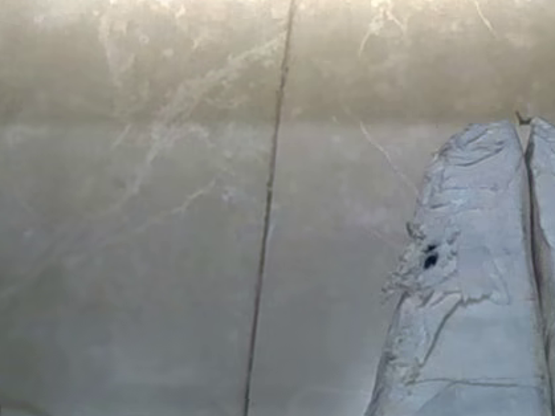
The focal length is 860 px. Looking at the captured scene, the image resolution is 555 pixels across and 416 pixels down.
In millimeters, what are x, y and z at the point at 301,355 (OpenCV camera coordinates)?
(22, 122, 711)

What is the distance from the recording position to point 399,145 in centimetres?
77.8

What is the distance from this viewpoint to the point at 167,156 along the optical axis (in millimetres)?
819

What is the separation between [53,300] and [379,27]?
392 millimetres

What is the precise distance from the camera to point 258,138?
0.81 meters

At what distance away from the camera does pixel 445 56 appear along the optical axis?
0.81 meters

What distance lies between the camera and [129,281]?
2.541ft

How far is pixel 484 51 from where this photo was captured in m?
0.81

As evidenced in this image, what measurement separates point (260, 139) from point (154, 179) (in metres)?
0.10

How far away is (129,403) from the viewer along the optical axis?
73.6cm

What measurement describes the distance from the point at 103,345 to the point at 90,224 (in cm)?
11.4

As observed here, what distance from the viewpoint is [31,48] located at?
89.8 cm

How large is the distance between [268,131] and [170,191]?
10.4cm

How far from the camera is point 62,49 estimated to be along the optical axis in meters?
0.89

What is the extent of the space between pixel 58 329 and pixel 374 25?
40.2 cm

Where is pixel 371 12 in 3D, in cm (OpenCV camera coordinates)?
(9.5, -19.6, 84.6)

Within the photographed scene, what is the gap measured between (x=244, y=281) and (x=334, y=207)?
0.10m

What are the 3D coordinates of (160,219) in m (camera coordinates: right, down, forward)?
(-0.100, 0.010, 0.794)
